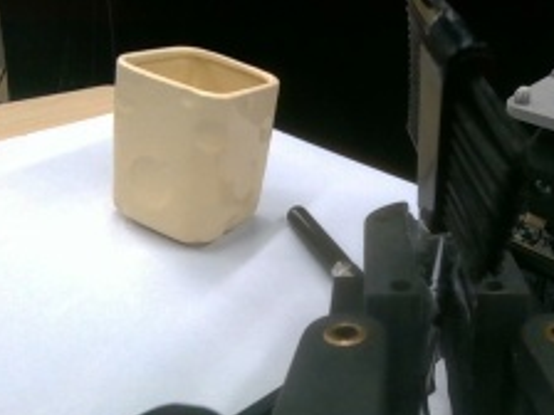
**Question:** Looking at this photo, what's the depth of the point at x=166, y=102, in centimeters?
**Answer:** Depth: 32.3 centimeters.

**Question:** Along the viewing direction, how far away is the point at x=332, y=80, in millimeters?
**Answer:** Roughly 1116 millimeters.

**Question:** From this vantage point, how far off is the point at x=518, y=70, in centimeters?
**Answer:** About 92.1 centimeters from the camera.

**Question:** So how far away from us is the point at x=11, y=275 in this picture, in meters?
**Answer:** Approximately 0.322 meters.

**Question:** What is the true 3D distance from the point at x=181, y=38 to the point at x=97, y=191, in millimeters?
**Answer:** About 970 millimeters, straight-line.

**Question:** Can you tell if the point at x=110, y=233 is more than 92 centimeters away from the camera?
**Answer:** No.

